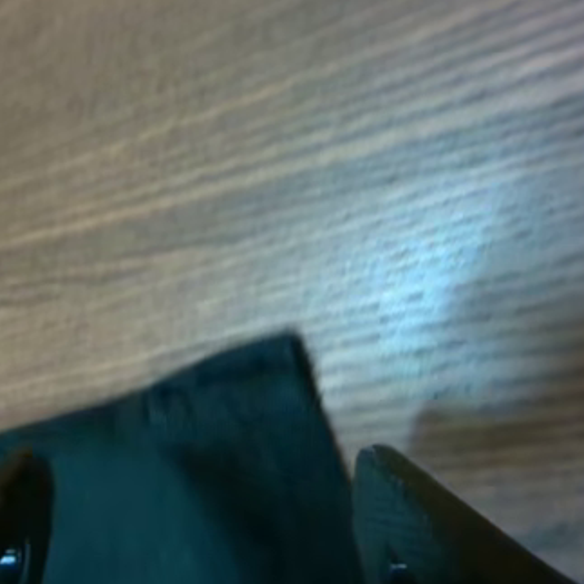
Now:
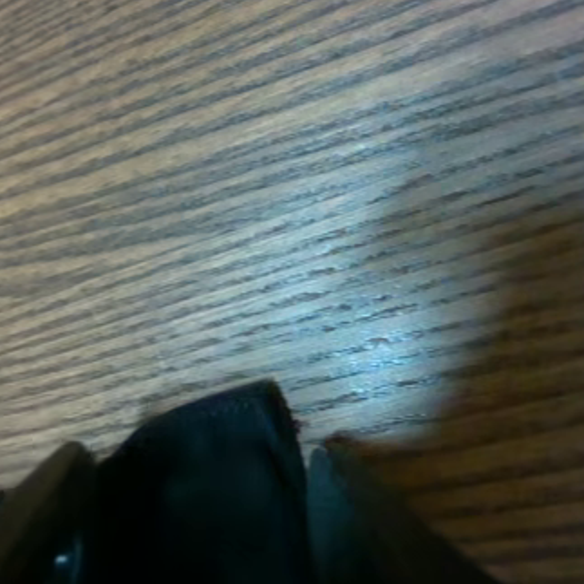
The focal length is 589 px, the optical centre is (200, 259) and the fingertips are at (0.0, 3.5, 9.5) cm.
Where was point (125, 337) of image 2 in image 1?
[163, 313]
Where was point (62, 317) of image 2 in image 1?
[122, 299]
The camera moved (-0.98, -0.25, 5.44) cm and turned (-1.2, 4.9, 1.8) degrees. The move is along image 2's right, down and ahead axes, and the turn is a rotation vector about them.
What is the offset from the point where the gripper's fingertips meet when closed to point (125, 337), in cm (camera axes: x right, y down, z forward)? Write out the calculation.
In image 1: (163, 313)
Lens distortion: small
Corrected for the turn = (163, 313) rotated by (1.2, -4.9, -1.8) degrees = (114, 303)
Shift in y = 303 − 337 = -34 px
Pixels from centre = 303 − 259 = 44 px
Depth = (focal length × move down − pixels from centre × move ahead) / shift = (589 × (-0.25) − 44 × 5.44) / (-34) = (-147.25 − 239.36) / (-34) = -386.61 / (-34) = 11.4 cm
Right of the camera = (x − centre x) × depth / focal length = (125 − 200) × 11.4 / 589 = -1.5 cm
Down from the camera = (y − centre y) × depth / focal length = (337 − 259) × 11.4 / 589 = 1.5 cm
From the fingertips = (right, down, depth) − fingertips = (-1.5, 1.5, 11.4) − (0.0, 3.5, 9.5) = (-1.5, -2.0, 1.9) cm
Between the fingers? no
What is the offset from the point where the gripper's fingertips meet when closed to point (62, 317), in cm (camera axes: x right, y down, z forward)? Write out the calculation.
In image 1: (122, 299)
Lens distortion: small
Corrected for the turn = (122, 299) rotated by (1.2, -4.9, -1.8) degrees = (71, 290)
Shift in y = 290 − 317 = -27 px
Pixels from centre = 290 − 259 = 31 px
Depth = (focal length × move down − pixels from centre × move ahead) / shift = (589 × (-0.25) − 31 × 5.44) / (-27) = (-147.25 − 168.64) / (-27) = -315.89 / (-27) = 11.7 cm
Right of the camera = (x − centre x) × depth / focal length = (62 − 200) × 11.7 / 589 = -2.7 cm
Down from the camera = (y − centre y) × depth / focal length = (317 − 259) × 11.7 / 589 = 1.2 cm
From the fingertips = (right, down, depth) − fingertips = (-2.7, 1.2, 11.7) − (0.0, 3.5, 9.5) = (-2.7, -2.3, 2.2) cm
Between the fingers? no
